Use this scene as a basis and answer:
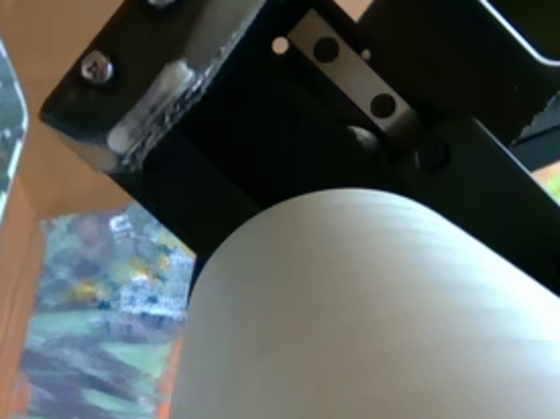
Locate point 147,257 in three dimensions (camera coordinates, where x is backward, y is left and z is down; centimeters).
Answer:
(-102.5, 20.9, 7.6)

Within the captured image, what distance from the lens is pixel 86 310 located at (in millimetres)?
1047

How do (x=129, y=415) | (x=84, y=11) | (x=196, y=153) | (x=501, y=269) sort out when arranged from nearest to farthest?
(x=501, y=269), (x=196, y=153), (x=84, y=11), (x=129, y=415)

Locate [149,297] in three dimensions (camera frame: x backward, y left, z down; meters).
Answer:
(-1.074, 0.216, 0.147)

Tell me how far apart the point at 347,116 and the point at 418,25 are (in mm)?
27

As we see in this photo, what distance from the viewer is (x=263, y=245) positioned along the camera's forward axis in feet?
0.363

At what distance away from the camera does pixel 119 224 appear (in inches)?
38.69

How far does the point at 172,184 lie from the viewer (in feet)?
0.523

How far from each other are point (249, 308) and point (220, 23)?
55 mm

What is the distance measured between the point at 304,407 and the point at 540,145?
0.706 feet

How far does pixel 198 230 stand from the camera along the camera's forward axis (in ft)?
0.530

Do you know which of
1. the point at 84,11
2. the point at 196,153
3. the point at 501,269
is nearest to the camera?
the point at 501,269

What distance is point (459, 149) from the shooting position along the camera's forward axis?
16.3cm

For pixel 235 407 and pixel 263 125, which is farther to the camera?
pixel 263 125

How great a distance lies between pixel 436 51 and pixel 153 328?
3.273ft

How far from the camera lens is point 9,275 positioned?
77.3 centimetres

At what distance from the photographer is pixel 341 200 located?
118 mm

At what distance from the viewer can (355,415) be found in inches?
2.61

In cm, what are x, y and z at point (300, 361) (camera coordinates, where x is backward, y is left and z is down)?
(-7.8, -0.2, 1.8)

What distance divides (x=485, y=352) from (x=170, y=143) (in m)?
0.101

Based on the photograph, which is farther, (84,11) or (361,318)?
(84,11)

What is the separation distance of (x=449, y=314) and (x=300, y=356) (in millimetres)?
18

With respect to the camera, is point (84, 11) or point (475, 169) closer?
point (475, 169)
